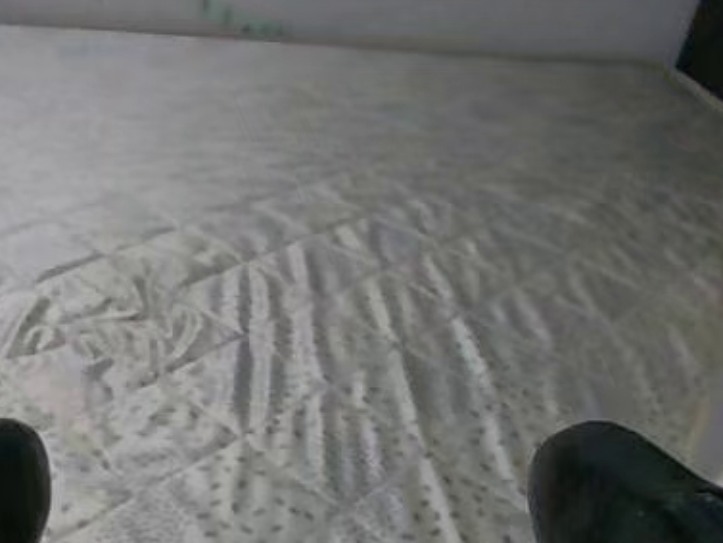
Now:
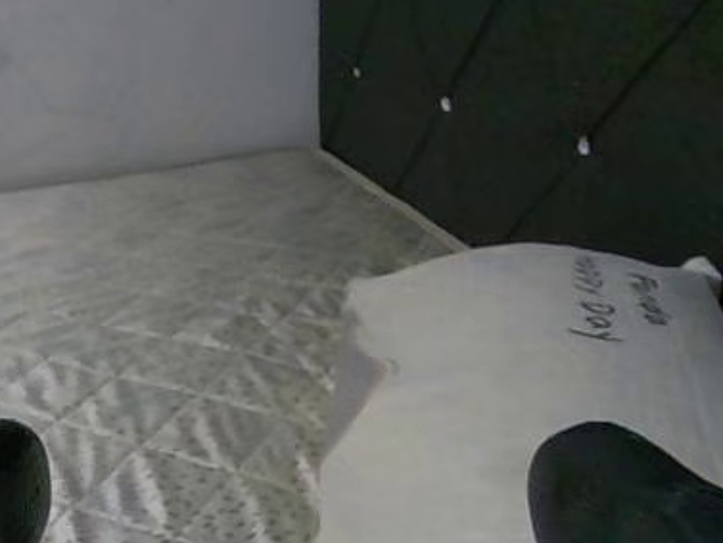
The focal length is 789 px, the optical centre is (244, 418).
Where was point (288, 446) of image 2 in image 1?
[658, 316]
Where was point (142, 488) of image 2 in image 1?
[526, 315]
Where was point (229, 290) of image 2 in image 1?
[588, 178]
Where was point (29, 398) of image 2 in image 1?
[411, 222]
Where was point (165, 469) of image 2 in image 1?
[545, 307]
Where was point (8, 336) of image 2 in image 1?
[382, 169]
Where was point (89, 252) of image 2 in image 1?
[446, 116]
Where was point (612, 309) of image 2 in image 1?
out of view
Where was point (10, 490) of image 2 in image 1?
on the gripper
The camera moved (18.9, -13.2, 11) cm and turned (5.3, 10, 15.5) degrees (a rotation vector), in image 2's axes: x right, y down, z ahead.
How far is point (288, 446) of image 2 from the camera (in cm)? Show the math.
In image 1: (658, 316)
Lens distortion: small
Without the rotation = (658, 316) rotated by (-5.3, -10, -15.5) degrees = (465, 313)
Shift in x = 465 - 288 = 177 px
Pixels from centre = 465 - 244 = 221 px
Depth = (focal length * move right - pixels from centre * move ahead) / shift = (789 * 18.9 - 221 * 11) / 177 = (14912.1 - 2431) / 177 = 12481.1 / 177 = 70.5 cm
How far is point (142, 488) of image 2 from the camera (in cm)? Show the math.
In image 1: (526, 315)
Lens distortion: small
Without the rotation = (526, 315) rotated by (-5.3, -10, -15.5) degrees = (352, 341)
Shift in x = 352 - 142 = 210 px
Pixels from centre = 352 - 244 = 108 px
Depth = (focal length * move right - pixels from centre * move ahead) / shift = (789 * 18.9 - 108 * 11) / 210 = (14912.1 - 1188) / 210 = 13724.1 / 210 = 65.4 cm
